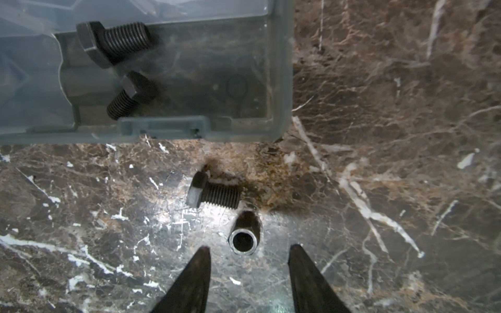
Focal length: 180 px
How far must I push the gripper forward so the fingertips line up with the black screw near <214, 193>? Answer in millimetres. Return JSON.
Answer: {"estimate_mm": 34}
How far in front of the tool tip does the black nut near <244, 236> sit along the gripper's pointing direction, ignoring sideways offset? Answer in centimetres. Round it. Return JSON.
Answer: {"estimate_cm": 3}
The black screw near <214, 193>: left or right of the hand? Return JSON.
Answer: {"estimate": "left"}
